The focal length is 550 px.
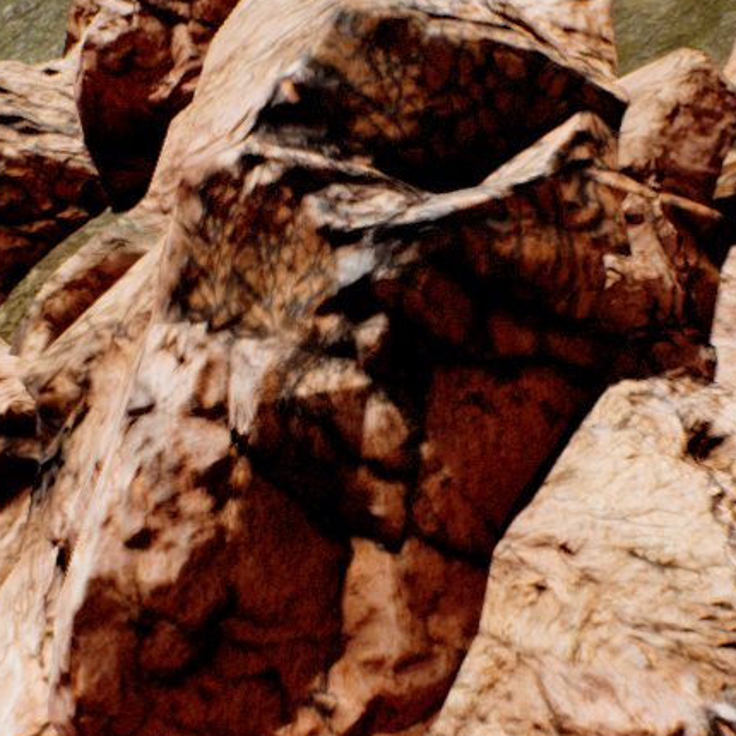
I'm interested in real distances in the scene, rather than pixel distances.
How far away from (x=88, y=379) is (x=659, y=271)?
44.5 ft

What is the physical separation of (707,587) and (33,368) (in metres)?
17.3

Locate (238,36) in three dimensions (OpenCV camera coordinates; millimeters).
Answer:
(-5204, -12950, 21947)

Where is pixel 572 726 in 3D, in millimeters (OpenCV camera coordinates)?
(2341, 4182, 6415)

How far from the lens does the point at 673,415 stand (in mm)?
8741

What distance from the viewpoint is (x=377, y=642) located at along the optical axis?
784cm

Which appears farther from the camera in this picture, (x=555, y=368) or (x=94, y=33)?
(x=94, y=33)

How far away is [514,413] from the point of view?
8569 mm

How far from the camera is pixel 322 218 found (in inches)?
339

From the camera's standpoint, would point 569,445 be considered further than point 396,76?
No

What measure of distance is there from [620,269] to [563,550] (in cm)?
460

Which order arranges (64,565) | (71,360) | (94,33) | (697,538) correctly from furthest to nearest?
(94,33), (71,360), (64,565), (697,538)

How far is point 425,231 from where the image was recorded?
26.8ft

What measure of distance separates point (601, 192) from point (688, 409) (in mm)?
3731

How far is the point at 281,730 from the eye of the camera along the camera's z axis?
7.89 meters

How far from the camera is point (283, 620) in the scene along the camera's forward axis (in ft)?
26.5

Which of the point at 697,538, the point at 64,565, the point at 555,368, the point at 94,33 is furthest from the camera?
the point at 94,33

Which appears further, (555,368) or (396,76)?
(396,76)

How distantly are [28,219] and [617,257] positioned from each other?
25.4 metres

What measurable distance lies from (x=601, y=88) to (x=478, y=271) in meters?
5.09

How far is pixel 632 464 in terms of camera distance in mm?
7796

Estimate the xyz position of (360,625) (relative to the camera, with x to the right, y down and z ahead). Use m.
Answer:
(-0.14, 3.85, 7.96)

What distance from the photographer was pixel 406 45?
33.2ft
